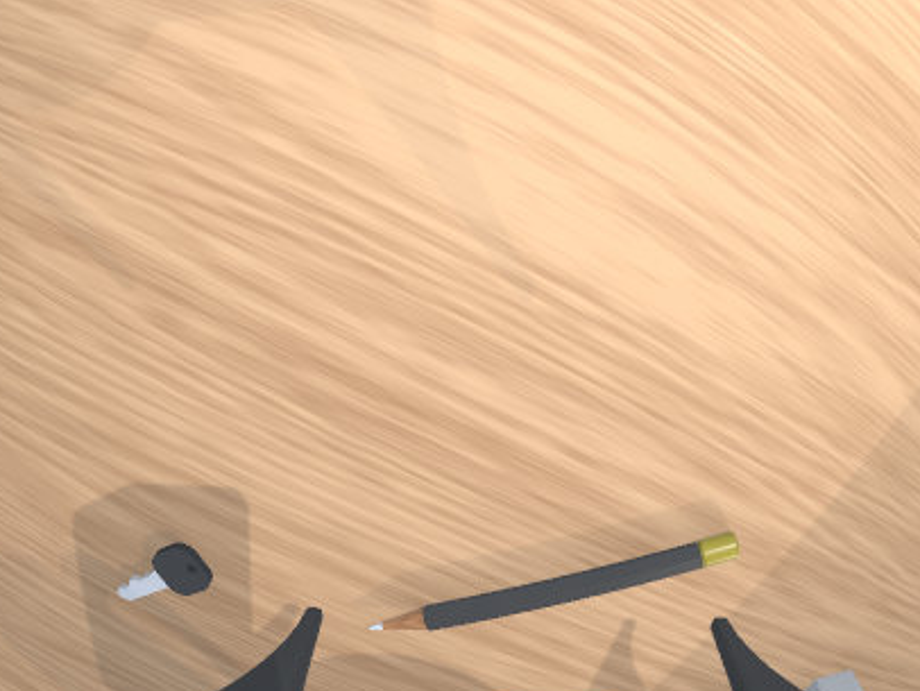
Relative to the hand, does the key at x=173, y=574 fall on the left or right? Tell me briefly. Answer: Going by the photo, left.
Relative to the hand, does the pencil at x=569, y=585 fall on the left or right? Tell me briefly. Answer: Going by the photo, right.
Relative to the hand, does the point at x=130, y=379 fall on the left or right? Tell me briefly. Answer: Going by the photo, left.
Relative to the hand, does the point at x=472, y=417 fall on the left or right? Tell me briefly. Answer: Going by the photo, left.
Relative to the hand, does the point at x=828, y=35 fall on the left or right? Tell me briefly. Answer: Going by the photo, right.
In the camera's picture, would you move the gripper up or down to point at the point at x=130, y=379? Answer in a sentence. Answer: Nudge it up.
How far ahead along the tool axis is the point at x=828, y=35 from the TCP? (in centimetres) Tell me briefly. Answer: Approximately 4.5 cm.
